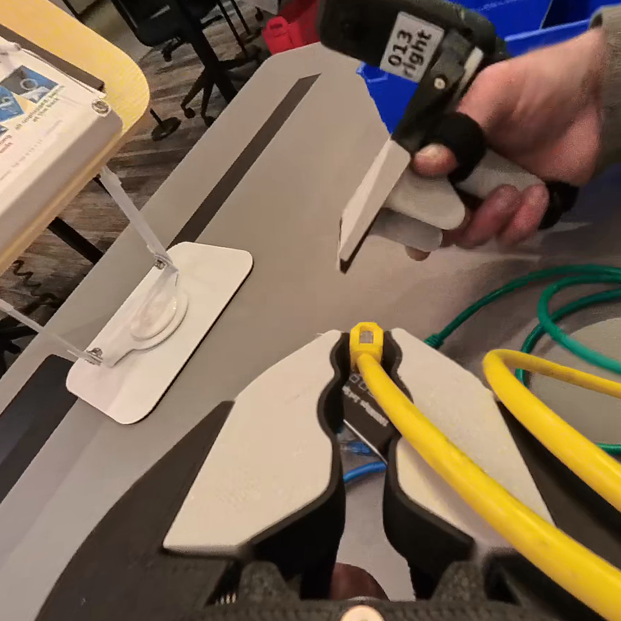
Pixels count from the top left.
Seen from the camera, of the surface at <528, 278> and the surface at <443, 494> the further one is the surface at <528, 278>.
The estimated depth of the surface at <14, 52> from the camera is 15.2 in.
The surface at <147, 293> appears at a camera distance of 20.1 in.
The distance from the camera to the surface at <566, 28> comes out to 10.8 in.
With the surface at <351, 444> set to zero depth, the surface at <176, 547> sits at -8.2 in.
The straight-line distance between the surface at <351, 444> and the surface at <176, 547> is 8.8 in.
